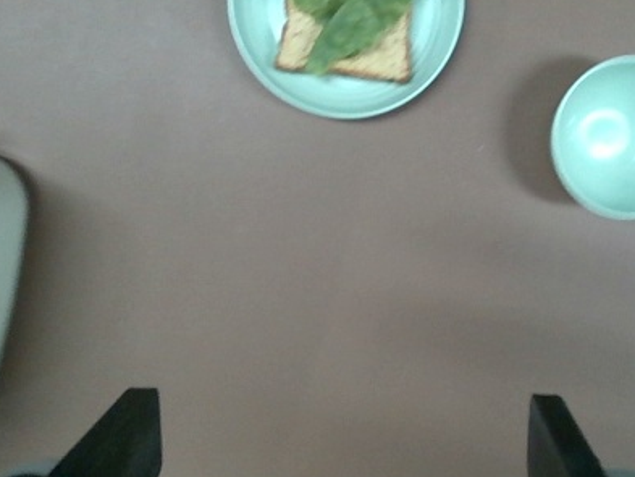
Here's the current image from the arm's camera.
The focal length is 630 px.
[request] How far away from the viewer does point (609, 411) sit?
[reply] 586mm
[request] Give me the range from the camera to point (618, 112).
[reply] 533mm
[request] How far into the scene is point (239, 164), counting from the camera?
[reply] 566mm
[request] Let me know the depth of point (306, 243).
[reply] 575mm
